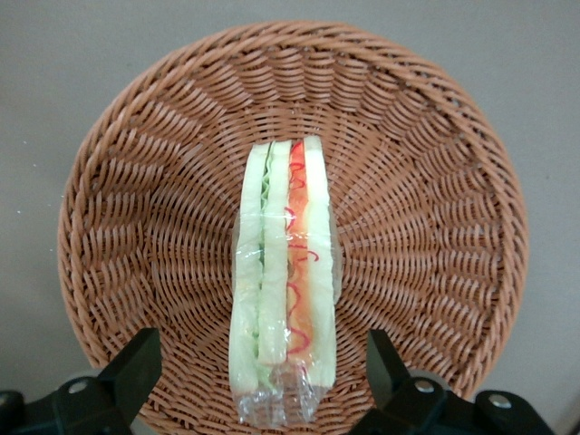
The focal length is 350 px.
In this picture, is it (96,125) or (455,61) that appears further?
(455,61)

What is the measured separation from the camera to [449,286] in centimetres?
25.3

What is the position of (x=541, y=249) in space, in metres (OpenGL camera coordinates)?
(0.197, -0.022, -0.277)

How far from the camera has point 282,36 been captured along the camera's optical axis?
0.635ft

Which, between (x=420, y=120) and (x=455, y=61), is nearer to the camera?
(x=420, y=120)

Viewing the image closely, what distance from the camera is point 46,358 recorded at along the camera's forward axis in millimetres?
289

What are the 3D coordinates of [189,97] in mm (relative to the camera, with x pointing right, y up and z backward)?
(-63, 77, -216)

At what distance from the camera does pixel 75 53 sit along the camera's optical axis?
249mm

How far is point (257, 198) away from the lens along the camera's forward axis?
20.0 cm

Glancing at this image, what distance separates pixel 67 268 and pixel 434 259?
0.251 metres

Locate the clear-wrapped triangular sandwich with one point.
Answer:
(283, 281)

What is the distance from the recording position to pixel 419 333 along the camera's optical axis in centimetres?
26.5

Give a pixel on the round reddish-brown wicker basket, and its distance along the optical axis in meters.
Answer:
(426, 207), 0.255 meters

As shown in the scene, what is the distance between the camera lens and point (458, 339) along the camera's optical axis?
0.241 m

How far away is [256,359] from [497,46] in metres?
0.267

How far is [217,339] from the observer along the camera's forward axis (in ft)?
0.888

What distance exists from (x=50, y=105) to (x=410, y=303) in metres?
0.306

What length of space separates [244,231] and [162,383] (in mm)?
143

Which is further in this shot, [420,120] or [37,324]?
[37,324]
